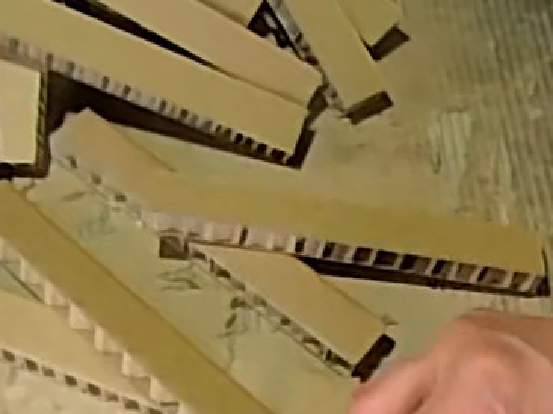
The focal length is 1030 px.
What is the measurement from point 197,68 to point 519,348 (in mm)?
238

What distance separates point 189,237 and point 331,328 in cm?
8.2

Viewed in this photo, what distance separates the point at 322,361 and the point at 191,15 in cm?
19.5

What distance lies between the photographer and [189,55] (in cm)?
54.5

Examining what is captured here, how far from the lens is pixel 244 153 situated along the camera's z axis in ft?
1.805

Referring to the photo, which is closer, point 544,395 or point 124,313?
point 544,395

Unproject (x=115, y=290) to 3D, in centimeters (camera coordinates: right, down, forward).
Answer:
(-7.4, 3.9, 47.6)

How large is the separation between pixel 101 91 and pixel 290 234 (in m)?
0.127

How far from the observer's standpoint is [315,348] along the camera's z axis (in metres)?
0.489

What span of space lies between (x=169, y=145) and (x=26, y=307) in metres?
0.123

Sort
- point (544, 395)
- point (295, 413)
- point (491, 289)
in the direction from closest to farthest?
point (544, 395) → point (295, 413) → point (491, 289)

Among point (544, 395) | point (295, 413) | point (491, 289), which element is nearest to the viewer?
point (544, 395)

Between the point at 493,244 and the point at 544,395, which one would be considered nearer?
the point at 544,395

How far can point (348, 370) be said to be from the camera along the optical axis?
478 mm

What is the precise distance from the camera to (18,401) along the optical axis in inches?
18.55

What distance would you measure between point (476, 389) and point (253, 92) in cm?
22.7

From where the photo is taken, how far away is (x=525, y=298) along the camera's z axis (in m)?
0.513

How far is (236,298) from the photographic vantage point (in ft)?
1.653

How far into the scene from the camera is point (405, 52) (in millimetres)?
596

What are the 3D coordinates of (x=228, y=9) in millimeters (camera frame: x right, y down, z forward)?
(-25, -105, 554)

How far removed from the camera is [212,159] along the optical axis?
0.543 metres

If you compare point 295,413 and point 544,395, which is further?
point 295,413

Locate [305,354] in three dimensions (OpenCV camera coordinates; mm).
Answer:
(14, 70, 487)
